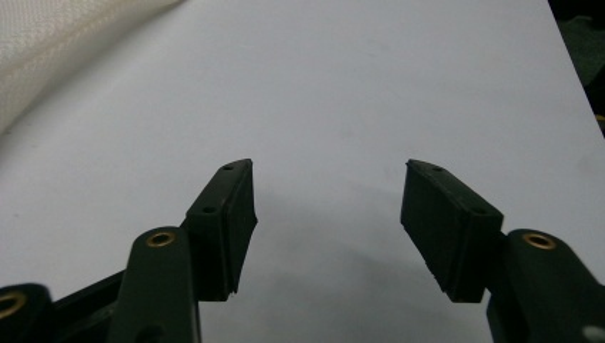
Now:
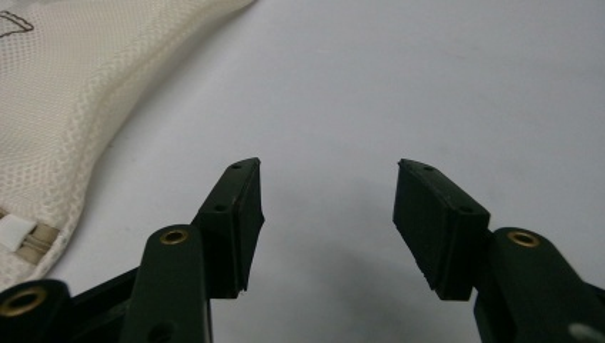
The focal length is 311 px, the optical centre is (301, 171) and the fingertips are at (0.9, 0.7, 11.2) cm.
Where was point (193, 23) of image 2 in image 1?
[111, 12]
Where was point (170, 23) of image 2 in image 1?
[83, 9]
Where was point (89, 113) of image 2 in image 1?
out of view
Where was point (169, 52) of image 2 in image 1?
[81, 39]
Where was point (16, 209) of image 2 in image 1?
out of view
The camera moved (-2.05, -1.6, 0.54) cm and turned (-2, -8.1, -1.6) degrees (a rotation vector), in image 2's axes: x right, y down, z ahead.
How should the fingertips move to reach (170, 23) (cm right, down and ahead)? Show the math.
Match in image 1: (83, 9)
Lens distortion: small
Corrected for the turn = (83, 9) rotated by (2, 8.1, 1.6) degrees = (144, 4)
Parallax in x = 144 - 170 = -26 px
Pixels from centre = 144 - 301 = -157 px
Depth = (focal length * move right - pixels from centre * move ahead) / parallax = (311 * (-2.05) - (-157) * 0.54) / (-26) = (-637.55 - (-84.78)) / (-26) = -552.77 / (-26) = 21.3 cm
Right of the camera = (x - centre x) * depth / focal length = (170 - 301) * 21.3 / 311 = -9.0 cm
Down from the camera = (y - centre y) * depth / focal length = (23 - 171) * 21.3 / 311 = -10.1 cm
Offset = (right, down, depth) - fingertips = (-9.0, -10.1, 21.3) - (0.9, 0.7, 11.2) = (-9.9, -10.8, 10.1) cm
Between the fingers? no
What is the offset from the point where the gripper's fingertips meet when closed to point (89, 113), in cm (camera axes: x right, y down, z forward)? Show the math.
Match in image 1: out of view, so can't triangulate
Depth by eye ~ 17.8 cm
Right of the camera ~ -12.3 cm
Down from the camera ~ -3.3 cm
Offset = (right, down, depth) - fingertips = (-12.3, -3.3, 17.8) - (0.9, 0.7, 11.2) = (-13.2, -4.0, 6.6) cm
Between the fingers? no
